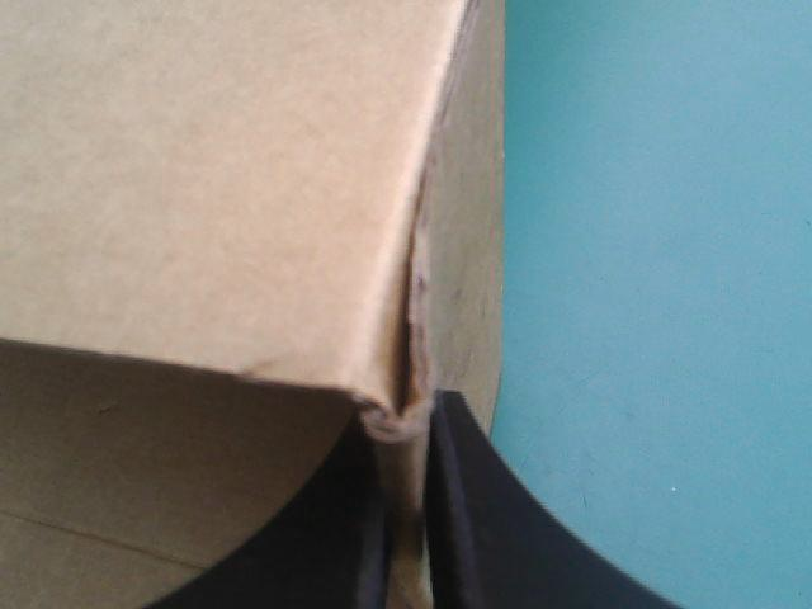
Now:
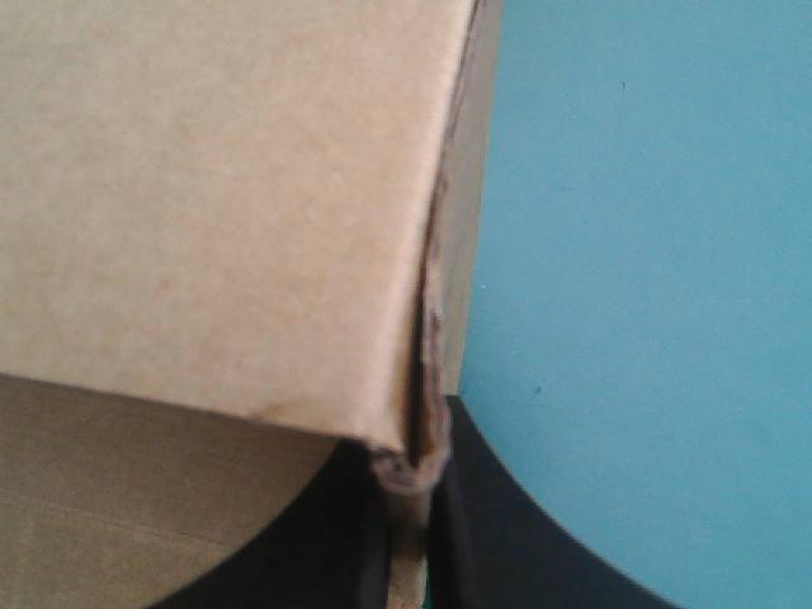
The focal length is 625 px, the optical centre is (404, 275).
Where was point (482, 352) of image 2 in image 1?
[697, 566]
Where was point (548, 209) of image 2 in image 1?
[760, 357]
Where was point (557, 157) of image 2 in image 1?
[759, 290]
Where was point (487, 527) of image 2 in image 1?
on the gripper
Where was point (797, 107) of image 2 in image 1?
out of view
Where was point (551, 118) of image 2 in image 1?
[741, 243]
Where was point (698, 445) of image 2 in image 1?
out of view
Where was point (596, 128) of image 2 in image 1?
[806, 254]
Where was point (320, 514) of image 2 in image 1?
on the gripper
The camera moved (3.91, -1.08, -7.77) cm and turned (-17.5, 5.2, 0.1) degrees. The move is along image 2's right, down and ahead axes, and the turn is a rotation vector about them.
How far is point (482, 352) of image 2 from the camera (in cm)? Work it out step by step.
Same point in image 1: (697, 566)
Lens distortion: small
With the camera's turn undone = (697, 566) rotated by (17.5, -5.2, -0.1) degrees = (609, 350)
Shift in x = 609 - 482 = 127 px
Pixels from centre = 609 - 404 = 205 px
Depth = (focal length * move right - pixels from centre * move ahead) / shift = (625 * 3.91 - 205 * (-7.77)) / 127 = (2443.75 - (-1592.85)) / 127 = 4036.6 / 127 = 31.8 cm
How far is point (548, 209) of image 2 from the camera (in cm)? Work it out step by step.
Same point in image 1: (760, 357)
Lens distortion: small
With the camera's turn undone = (760, 357) rotated by (17.5, -5.2, -0.1) degrees = (690, 164)
Shift in x = 690 - 548 = 142 px
Pixels from centre = 690 - 404 = 286 px
Depth = (focal length * move right - pixels from centre * move ahead) / shift = (625 * 3.91 - 286 * (-7.77)) / 142 = (2443.75 - (-2222.22)) / 142 = 4665.97 / 142 = 32.9 cm
